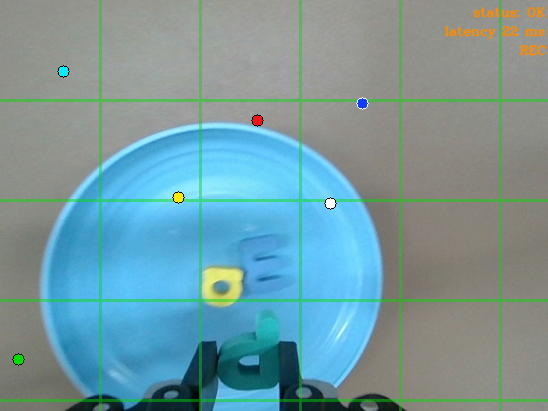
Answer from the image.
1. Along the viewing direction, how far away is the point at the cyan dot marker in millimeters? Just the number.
214
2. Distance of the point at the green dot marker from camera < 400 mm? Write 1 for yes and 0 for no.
1
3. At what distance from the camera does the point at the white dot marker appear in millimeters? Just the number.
237
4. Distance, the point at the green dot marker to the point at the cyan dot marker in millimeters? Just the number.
175
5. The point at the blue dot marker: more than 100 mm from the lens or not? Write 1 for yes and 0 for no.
1
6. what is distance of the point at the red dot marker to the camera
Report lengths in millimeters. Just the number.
238
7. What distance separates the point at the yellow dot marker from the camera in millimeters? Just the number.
228
